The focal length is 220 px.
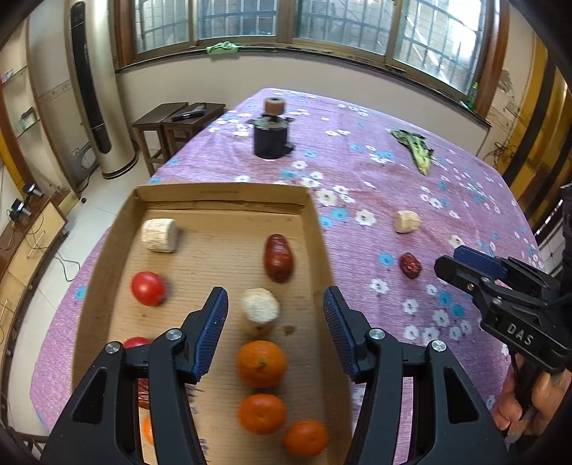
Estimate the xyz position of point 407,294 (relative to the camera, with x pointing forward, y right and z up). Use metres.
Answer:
(0.203, 0.144, -0.065)

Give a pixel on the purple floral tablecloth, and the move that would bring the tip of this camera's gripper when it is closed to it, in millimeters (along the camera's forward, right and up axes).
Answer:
(357, 150), offset (242, 155, 192)

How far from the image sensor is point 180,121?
1.079 m

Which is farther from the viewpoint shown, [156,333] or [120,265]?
[120,265]

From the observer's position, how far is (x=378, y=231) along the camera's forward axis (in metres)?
0.256

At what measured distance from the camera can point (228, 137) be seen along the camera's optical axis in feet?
1.189

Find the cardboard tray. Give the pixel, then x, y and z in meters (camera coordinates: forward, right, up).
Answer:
(315, 229), at (0.218, 0.040, 0.005)

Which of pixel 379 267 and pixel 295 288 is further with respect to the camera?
pixel 379 267

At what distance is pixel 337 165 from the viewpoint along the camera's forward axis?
339 millimetres

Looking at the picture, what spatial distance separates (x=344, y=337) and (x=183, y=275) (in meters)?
0.162

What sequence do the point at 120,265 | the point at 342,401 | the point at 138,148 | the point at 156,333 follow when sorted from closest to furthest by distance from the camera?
the point at 342,401
the point at 156,333
the point at 120,265
the point at 138,148

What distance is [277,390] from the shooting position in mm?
142

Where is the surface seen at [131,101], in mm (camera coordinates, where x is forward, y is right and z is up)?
(1310, -1215, 1119)

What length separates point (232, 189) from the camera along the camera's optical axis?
0.761 ft

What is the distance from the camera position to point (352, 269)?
0.728 feet

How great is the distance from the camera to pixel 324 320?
178 millimetres

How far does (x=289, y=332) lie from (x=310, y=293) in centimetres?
4.4

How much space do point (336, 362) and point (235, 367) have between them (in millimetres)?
79

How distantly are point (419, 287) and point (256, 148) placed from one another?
30.2 cm
